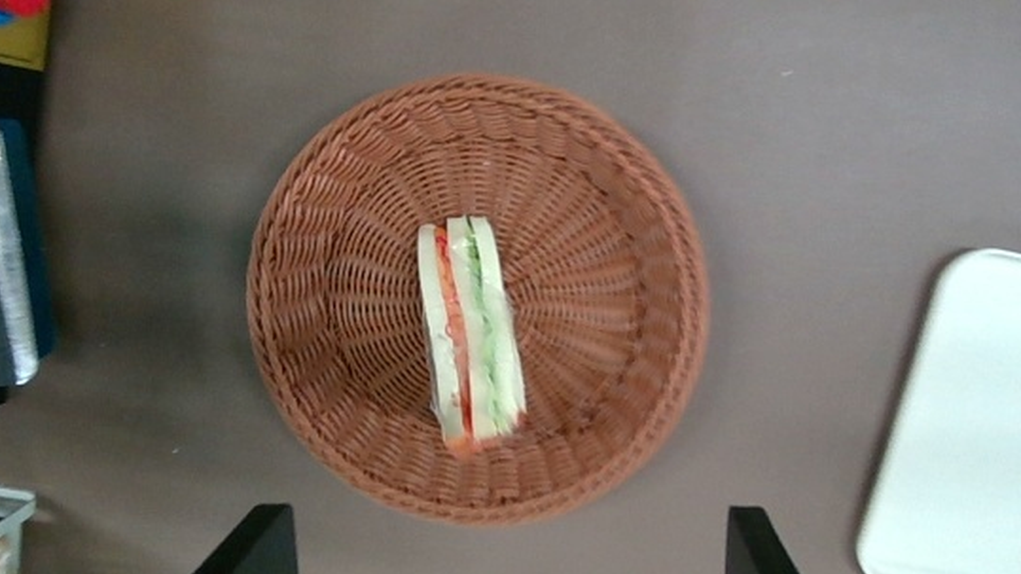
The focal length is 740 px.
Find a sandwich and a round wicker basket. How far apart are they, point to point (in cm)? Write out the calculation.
Sandwich: at (472, 332), depth ≈ 44.4 cm
Round wicker basket: at (605, 177), depth ≈ 47.6 cm
Difference in the image plane ≈ 12.7 cm
Depth difference = 47.6 - 44.4 = 3.2 cm
Distance = sqrt(difference in the image plane^2 + depth difference^2) = sqrt(12.7^2 + 3.2^2) = 13.1 cm
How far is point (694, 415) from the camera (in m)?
0.533
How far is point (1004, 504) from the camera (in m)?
0.541
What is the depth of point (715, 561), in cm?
55.3
